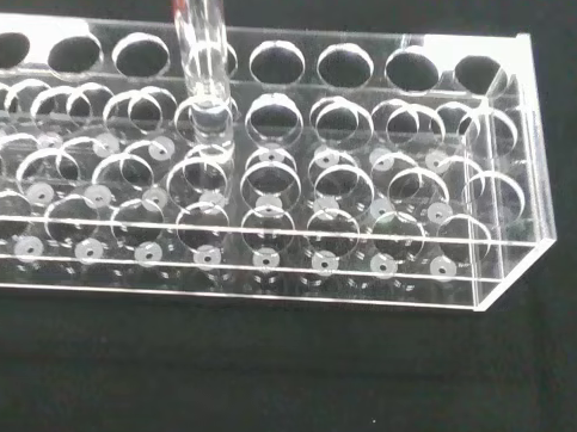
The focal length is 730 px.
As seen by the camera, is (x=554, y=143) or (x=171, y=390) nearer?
(x=171, y=390)

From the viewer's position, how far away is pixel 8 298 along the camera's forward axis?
0.29m

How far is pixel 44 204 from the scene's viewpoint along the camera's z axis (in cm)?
26.5

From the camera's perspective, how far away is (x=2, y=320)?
0.28 meters

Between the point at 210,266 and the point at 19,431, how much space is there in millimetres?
92

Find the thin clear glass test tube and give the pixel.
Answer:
(196,13)

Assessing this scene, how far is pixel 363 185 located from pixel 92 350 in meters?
0.12

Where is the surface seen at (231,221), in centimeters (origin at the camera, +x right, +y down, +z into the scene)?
(-2.0, 0.2, 25.9)

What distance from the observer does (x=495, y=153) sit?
10.24 inches

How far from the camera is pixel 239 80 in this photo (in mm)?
257

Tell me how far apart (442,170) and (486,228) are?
0.03 metres

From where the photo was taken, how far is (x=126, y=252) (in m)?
0.28

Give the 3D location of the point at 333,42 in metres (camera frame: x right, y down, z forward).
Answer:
(0.016, -0.061, 0.259)

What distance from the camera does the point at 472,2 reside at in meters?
0.37

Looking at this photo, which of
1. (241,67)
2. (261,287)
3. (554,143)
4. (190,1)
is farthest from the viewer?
(554,143)

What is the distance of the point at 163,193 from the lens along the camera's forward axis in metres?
0.26

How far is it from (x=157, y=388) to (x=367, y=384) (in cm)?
8.0
